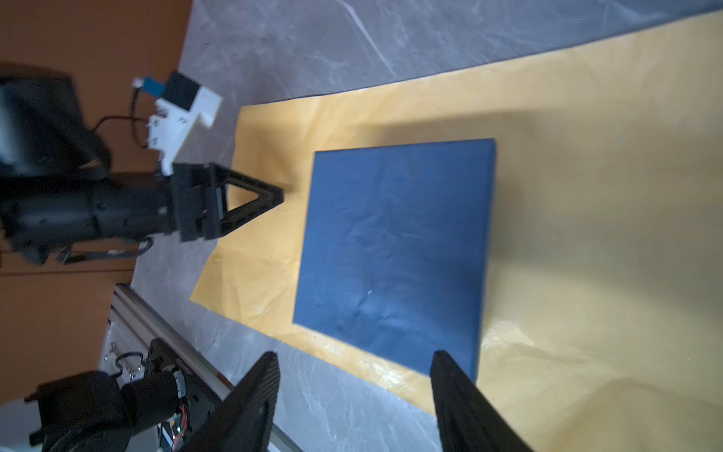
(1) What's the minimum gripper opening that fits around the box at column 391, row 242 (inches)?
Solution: about 5 in
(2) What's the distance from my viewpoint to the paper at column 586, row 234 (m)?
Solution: about 0.18 m
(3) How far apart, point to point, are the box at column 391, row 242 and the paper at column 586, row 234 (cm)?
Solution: about 14 cm
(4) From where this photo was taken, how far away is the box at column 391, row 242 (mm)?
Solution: about 172 mm
